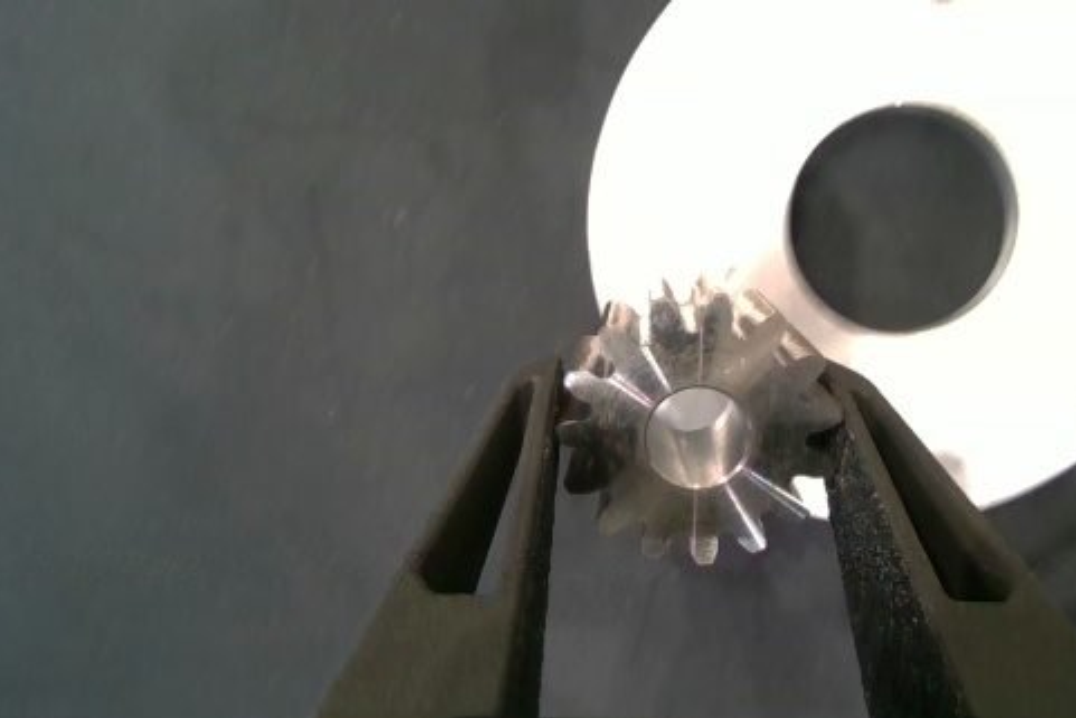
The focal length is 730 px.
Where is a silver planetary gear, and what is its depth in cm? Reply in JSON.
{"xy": [703, 394], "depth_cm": 10.6}
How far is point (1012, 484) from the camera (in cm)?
16.7
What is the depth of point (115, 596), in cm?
19.5
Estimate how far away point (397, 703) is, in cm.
6.6
